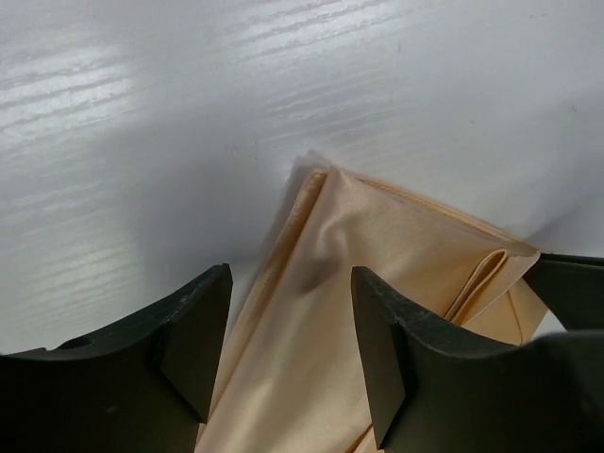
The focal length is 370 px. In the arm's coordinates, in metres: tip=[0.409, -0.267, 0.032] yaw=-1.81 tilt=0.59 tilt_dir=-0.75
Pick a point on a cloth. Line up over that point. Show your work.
Cloth: pixel (290, 395)
Going straight down, the gripper lands at: (279, 254)
Offset right in the image ≈ 0.003 m
Offset up in the image ≈ -0.087 m
Image right, in the arm's axes = (cos(yaw), sin(yaw)) = (cos(-1.81), sin(-1.81)) = (-0.237, -0.972)
Image up, in the arm's axes = (-sin(yaw), cos(yaw)) = (0.972, -0.237)
Move = offset right * image right + offset up * image up = 0.003 * (-0.237, -0.972) + (-0.087) * (0.972, -0.237) = (-0.085, 0.018) m
Goal = tip + move = (0.409, -0.267) + (-0.085, 0.018) = (0.324, -0.249) m
Distance to move = sqrt((-0.085)^2 + 0.018^2) = 0.087 m
Lined up already (within 0.02 m)? 0.087 >= 0.02, so no
